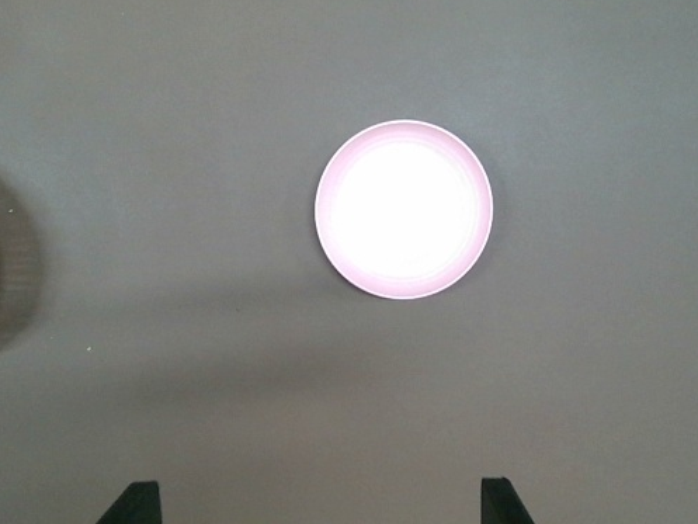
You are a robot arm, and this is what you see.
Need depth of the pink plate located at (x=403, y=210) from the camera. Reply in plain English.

From the lens, the pink plate located at (x=403, y=210) is about 62.0 cm away.

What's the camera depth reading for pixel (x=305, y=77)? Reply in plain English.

Looking through the camera, pixel (x=305, y=77) is about 61.5 cm away.

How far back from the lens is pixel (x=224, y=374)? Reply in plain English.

The distance from the camera to pixel (x=224, y=374) is 65.8 cm.

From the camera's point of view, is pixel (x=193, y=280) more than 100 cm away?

no

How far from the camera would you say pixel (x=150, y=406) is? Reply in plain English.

Judging by eye, pixel (x=150, y=406) is 66.7 cm from the camera.

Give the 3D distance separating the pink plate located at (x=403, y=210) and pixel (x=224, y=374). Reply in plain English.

The distance separating the pink plate located at (x=403, y=210) and pixel (x=224, y=374) is roughly 29.3 cm.

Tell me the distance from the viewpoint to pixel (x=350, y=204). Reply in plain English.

The range from the camera to pixel (x=350, y=204) is 62.0 cm.

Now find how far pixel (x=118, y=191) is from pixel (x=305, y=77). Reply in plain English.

The segment joining pixel (x=305, y=77) and pixel (x=118, y=191) has a length of 25.2 cm.

